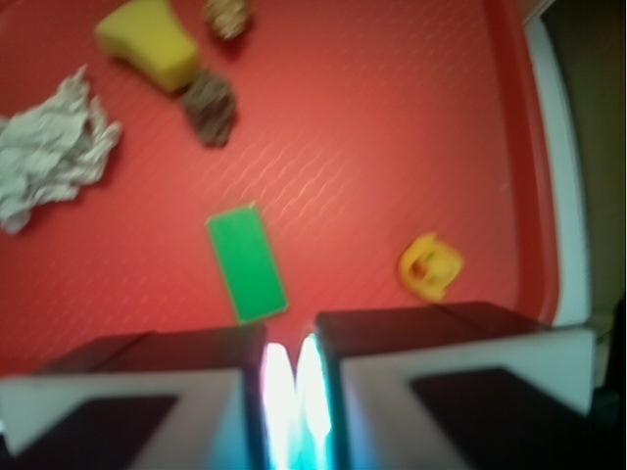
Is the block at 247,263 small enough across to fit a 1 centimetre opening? No.
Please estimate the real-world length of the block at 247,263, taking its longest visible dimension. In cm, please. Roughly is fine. 6
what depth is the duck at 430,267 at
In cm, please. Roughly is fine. 19
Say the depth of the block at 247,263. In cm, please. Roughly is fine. 18
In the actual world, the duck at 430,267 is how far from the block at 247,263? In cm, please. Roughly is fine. 11
